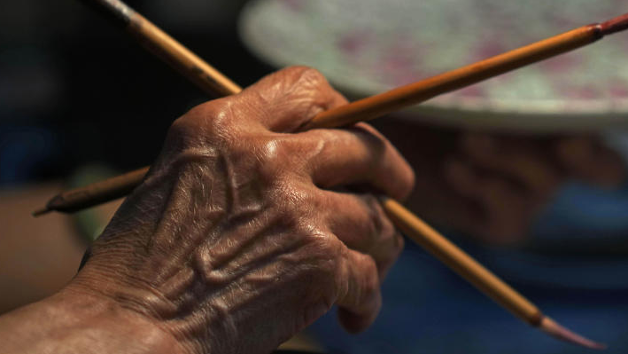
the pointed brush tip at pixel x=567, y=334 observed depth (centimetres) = 42.2
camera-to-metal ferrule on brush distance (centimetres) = 36.5
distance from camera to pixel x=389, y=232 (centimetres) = 40.2
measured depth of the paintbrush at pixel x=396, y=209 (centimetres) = 39.8
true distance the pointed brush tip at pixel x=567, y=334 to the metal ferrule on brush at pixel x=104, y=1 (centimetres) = 20.3
